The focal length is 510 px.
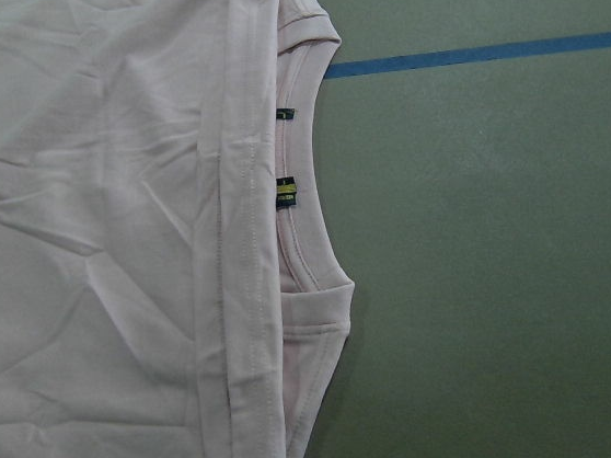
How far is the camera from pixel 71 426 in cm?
24.6

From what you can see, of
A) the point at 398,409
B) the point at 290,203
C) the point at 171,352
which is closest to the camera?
the point at 398,409

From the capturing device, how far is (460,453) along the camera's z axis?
0.719 ft

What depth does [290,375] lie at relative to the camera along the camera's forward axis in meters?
0.241

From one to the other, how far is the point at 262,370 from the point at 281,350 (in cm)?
1.4

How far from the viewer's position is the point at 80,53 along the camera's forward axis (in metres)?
0.333

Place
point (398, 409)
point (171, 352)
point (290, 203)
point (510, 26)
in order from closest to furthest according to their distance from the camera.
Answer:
point (398, 409) < point (171, 352) < point (290, 203) < point (510, 26)

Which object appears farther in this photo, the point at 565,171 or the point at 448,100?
the point at 448,100

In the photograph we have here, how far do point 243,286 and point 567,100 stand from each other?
19.8cm

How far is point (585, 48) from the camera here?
0.282 metres

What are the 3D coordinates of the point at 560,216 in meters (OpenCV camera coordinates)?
(0.125, -0.006, 0.250)

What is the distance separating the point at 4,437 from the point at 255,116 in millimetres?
210

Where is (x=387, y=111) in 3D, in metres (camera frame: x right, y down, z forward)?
(0.046, -0.067, 0.286)

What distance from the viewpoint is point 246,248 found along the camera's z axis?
10.29 inches

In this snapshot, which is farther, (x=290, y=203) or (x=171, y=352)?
(x=290, y=203)

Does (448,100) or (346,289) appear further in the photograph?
(448,100)

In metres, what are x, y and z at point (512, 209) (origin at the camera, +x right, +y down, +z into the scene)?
(0.104, -0.010, 0.255)

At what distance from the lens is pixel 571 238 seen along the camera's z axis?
9.67 inches

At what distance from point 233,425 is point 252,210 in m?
0.106

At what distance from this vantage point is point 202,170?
287 mm

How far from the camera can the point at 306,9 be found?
31.7 centimetres

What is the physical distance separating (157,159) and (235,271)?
8.8 cm

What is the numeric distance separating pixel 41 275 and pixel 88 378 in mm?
67
